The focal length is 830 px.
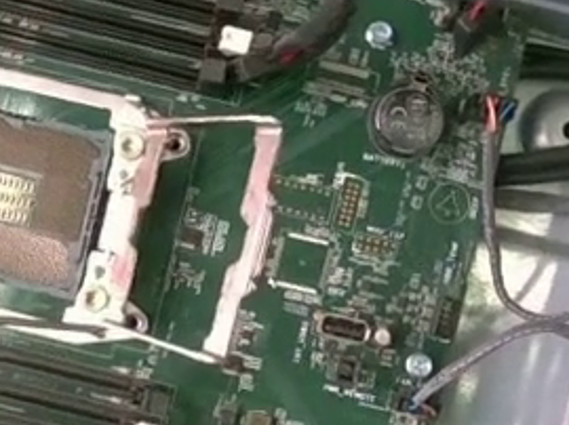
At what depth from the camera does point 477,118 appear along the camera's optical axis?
0.262 m

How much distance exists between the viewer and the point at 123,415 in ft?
0.782

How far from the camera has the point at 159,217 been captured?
252 mm

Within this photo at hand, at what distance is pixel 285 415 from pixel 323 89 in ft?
0.328

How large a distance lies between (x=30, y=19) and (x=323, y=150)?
9.7 cm

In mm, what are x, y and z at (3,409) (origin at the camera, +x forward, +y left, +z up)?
(242, 85, -59)

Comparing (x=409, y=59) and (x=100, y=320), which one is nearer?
(x=100, y=320)

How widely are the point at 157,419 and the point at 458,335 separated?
9.7cm

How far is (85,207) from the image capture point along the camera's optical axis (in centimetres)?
24.8

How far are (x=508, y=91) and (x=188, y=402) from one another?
137 millimetres

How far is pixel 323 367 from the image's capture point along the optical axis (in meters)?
0.251

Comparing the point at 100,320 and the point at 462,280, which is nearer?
the point at 100,320

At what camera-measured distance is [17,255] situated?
245mm

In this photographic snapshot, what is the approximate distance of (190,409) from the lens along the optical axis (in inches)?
9.72

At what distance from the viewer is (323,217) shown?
0.840 ft

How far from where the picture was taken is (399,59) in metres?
0.263

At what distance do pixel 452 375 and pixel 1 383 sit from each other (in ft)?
0.430

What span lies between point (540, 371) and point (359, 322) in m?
0.071

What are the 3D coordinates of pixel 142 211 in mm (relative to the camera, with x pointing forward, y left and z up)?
(241, 41, 0)

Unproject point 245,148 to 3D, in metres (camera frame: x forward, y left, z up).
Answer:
(0.256, 0.012, 0.019)
